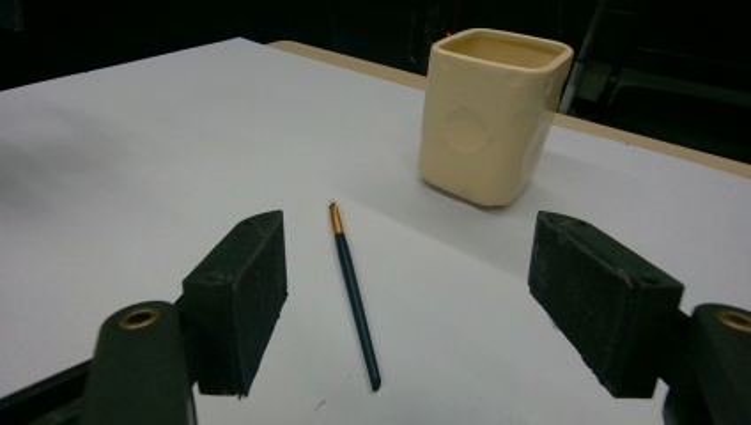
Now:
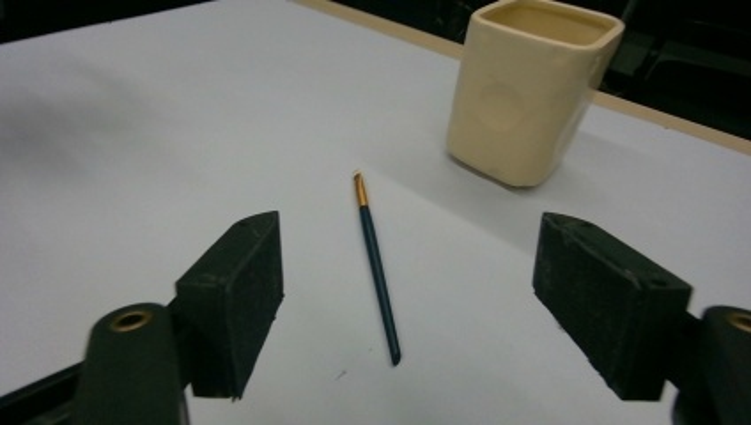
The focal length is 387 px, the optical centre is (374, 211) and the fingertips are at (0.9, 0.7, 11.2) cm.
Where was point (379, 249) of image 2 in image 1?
[356, 275]
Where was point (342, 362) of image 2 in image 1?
[321, 391]
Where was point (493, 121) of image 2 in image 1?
[460, 144]
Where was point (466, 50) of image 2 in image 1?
[429, 79]
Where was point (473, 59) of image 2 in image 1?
[436, 86]
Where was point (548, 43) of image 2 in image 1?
[503, 68]
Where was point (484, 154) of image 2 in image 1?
[455, 177]
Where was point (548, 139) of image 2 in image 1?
[513, 157]
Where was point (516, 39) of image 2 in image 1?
[473, 66]
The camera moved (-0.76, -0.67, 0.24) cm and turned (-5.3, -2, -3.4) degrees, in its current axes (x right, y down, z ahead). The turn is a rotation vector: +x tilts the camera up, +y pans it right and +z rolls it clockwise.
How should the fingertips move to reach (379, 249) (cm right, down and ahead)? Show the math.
In image 1: (356, 275)
Lens distortion: small
With the camera's turn undone = (356, 275) rotated by (5.3, 2, 3.4) degrees = (367, 238)
Parallax in x = 367 − 379 = -12 px
Pixels from centre = 367 − 374 = -7 px
Depth = (focal length × move right − pixels from centre × move ahead) ÷ parallax = (387 × (-0.76) − (-7) × 0.24) ÷ (-12) = (-294.12 − (-1.68)) ÷ (-12) = -292.44 ÷ (-12) = 24.4 cm
Right of the camera = (x − centre x) × depth ÷ focal length = (379 − 374) × 24.4 ÷ 387 = 0.3 cm
Down from the camera = (y − centre y) × depth ÷ focal length = (249 − 211) × 24.4 ÷ 387 = 2.4 cm
Offset = (right, down, depth) − fingertips = (0.3, 2.4, 24.4) − (0.9, 0.7, 11.2) = (-0.6, 1.7, 13.2) cm
Would closing now pinch that exact spot? no
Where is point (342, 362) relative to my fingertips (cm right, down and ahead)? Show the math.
In image 1: (321, 391)
Lens distortion: small
With the camera's turn undone = (321, 391) rotated by (5.3, 2, 3.4) degrees = (327, 346)
Parallax in y = 346 − 362 = -16 px
Pixels from centre = 346 − 211 = 135 px
Depth = (focal length × move down − pixels from centre × move ahead) ÷ parallax = (387 × (-0.67) − 135 × 0.24) ÷ (-16) = (-259.29 − 32.4) ÷ (-16) = -291.69 ÷ (-16) = 18.2 cm
Right of the camera = (x − centre x) × depth ÷ focal length = (342 − 374) × 18.2 ÷ 387 = -1.5 cm
Down from the camera = (y − centre y) × depth ÷ focal length = (362 − 211) × 18.2 ÷ 387 = 7.1 cm
Offset = (right, down, depth) − fingertips = (-1.5, 7.1, 18.2) − (0.9, 0.7, 11.2) = (-2.4, 6.4, 7.0) cm
Would closing now pinch that exact spot? no
